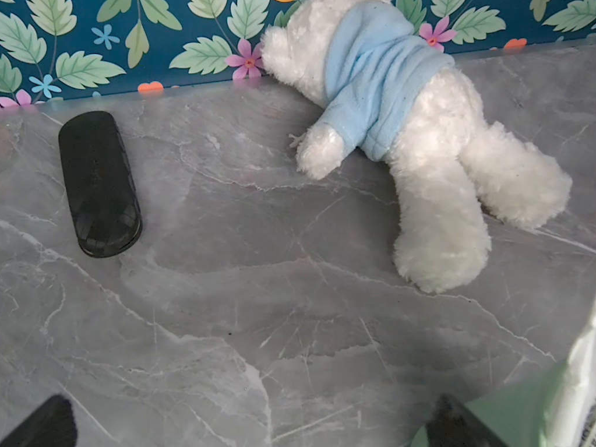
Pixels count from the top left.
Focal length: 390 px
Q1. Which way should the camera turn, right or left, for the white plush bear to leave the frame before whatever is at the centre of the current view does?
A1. left

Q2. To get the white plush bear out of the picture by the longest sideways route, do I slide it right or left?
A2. left

